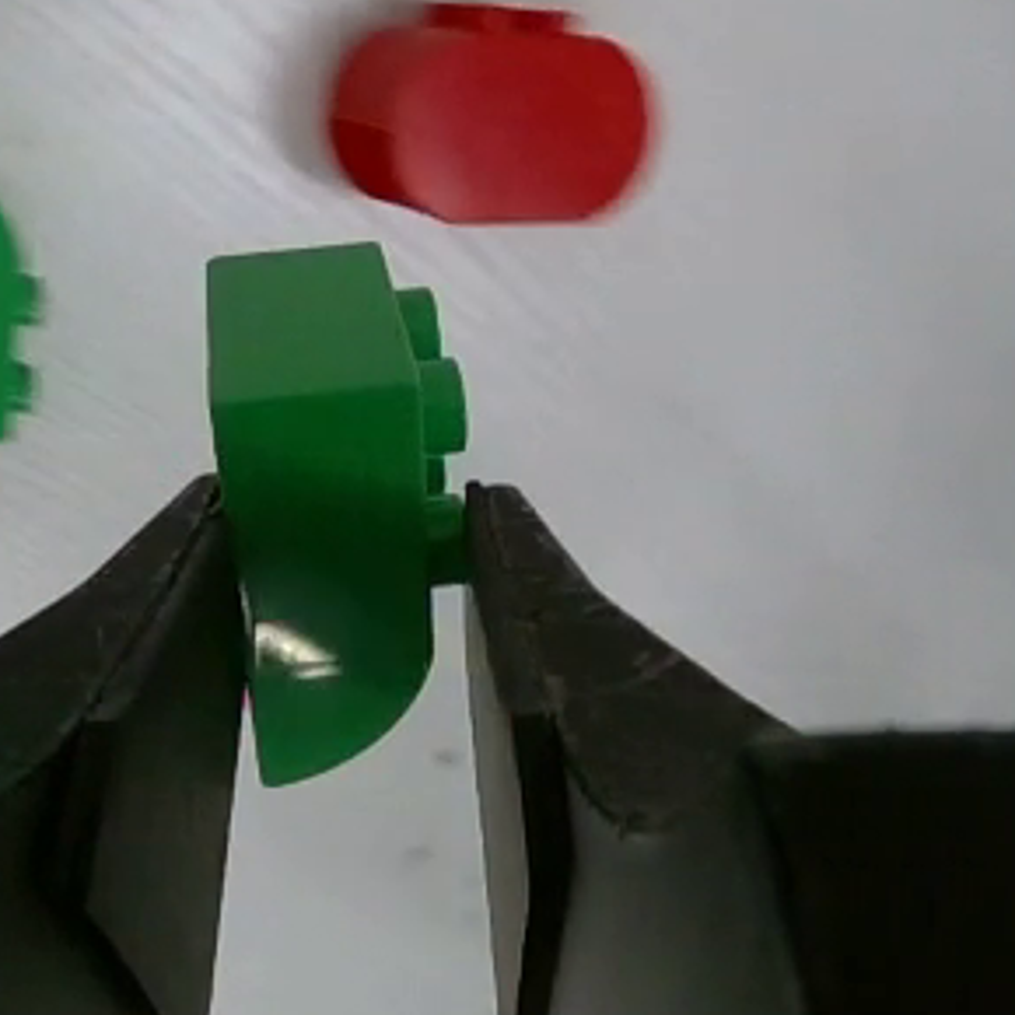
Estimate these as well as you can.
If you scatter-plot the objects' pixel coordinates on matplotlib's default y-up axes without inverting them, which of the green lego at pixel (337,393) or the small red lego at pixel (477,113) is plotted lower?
The small red lego
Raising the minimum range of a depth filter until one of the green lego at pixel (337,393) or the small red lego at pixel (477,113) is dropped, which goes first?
The green lego
